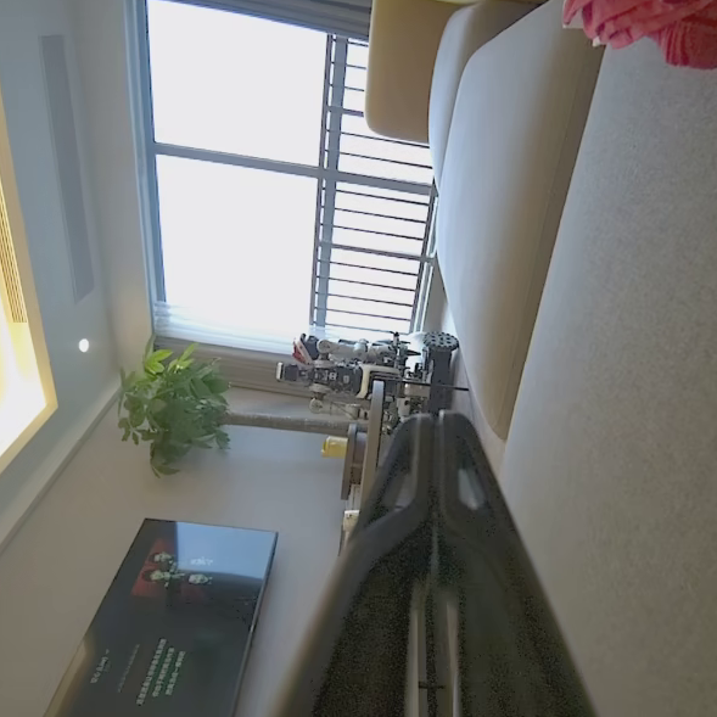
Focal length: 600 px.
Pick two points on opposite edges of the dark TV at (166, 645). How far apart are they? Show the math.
True size ≈ 75.4 cm
Edges: (89, 627), (245, 665)
Size in pixels = √((245 − 89)² + (665 − 627)²) = 161 px
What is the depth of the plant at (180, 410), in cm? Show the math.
True size ≈ 67.9 cm
Edges: (118, 410), (227, 410)
Size in pixels = 227 − 118 = 109 px
Depth = focal length × true size / size in pixels = 600 × 67.9 / 109 = 373.8 cm
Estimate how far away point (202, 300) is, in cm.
470.7
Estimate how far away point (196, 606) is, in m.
2.92
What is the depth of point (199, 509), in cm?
357.5
